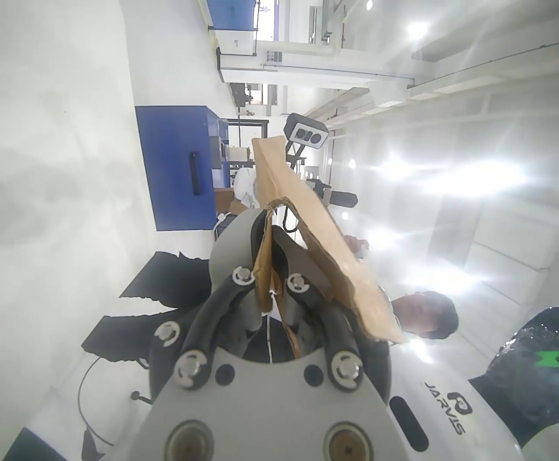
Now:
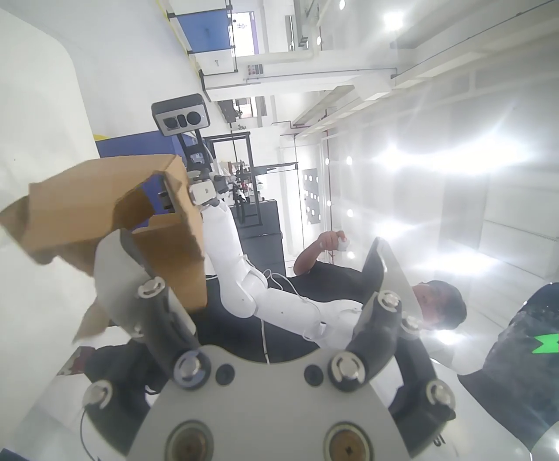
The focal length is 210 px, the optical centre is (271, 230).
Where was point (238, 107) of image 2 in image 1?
[249, 92]
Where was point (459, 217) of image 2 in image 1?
[450, 234]
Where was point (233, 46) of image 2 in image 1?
[256, 29]
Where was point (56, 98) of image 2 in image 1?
[104, 55]
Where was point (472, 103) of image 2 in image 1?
[481, 125]
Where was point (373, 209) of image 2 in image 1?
[369, 215]
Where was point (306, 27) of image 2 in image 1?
[332, 22]
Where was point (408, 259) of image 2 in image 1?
[395, 270]
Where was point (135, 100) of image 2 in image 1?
[151, 68]
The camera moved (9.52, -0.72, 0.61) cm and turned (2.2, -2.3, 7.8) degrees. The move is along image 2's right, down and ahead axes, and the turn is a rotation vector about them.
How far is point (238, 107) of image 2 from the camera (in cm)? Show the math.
Same point in image 1: (249, 92)
Lens distortion: small
With the camera's turn undone = (249, 92) rotated by (-2.2, 2.3, -7.8) degrees = (240, 107)
Shift in x = 240 - 238 = 2 px, too small to triangulate
Estimated depth ≈ 656.4 cm
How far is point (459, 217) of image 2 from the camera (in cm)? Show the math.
Same point in image 1: (450, 234)
Lens distortion: too large to triangulate
Estimated depth ≈ 412.8 cm
